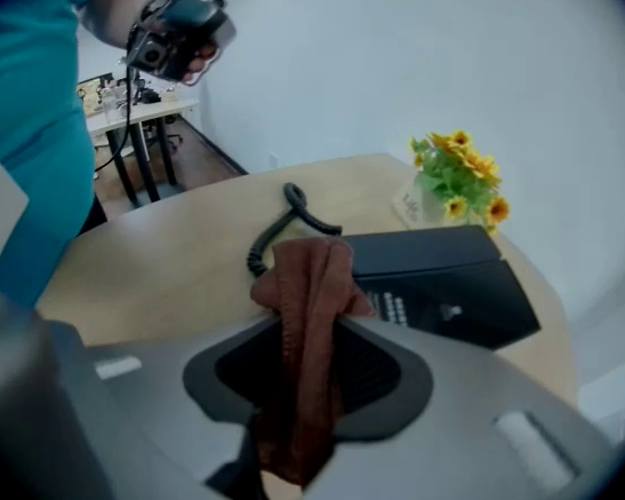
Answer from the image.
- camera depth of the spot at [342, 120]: 70.7 cm
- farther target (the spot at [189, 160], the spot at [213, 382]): the spot at [189, 160]
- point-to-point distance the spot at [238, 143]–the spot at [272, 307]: 180.6 cm
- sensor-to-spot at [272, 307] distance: 10.8 cm
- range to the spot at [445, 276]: 11.6 cm
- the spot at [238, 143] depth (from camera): 140.3 cm
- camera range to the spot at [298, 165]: 34.6 cm
